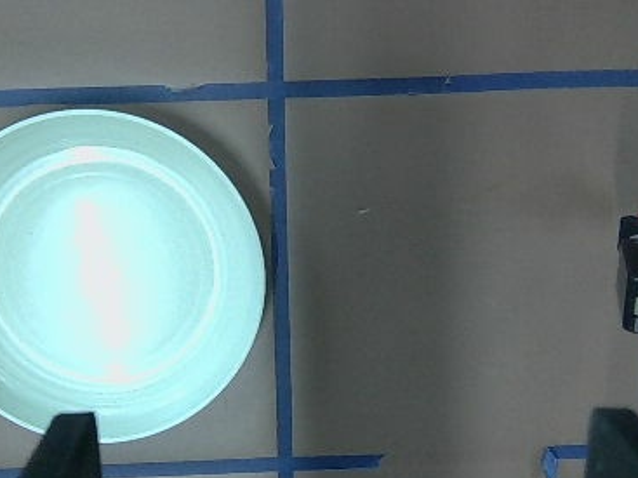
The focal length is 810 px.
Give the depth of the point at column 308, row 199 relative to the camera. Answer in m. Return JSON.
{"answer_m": 0.484}
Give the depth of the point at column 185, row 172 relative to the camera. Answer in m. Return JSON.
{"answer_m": 0.462}
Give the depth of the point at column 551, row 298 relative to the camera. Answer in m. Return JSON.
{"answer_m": 0.507}
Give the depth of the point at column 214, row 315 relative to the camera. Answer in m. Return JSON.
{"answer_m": 0.486}
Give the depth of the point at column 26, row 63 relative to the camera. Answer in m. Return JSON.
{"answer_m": 0.457}
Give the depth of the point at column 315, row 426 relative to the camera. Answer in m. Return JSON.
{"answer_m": 0.515}
